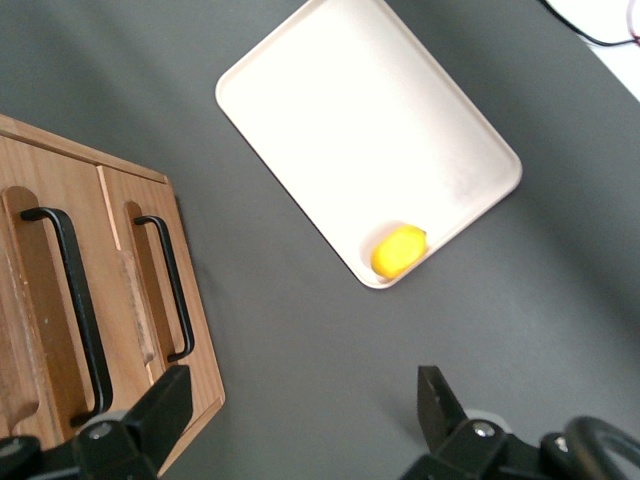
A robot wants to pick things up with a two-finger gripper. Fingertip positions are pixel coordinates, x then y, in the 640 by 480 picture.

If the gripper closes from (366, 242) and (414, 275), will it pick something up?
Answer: Yes

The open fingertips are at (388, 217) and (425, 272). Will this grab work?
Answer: Yes

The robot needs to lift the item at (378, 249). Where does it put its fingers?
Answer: [[380, 231], [414, 271]]

